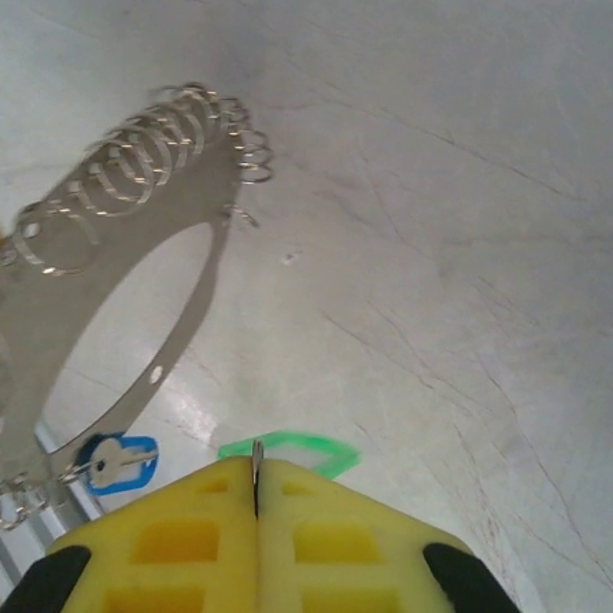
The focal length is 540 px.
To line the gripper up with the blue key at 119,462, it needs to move five centimetres left.
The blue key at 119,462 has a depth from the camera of twenty-one centimetres.
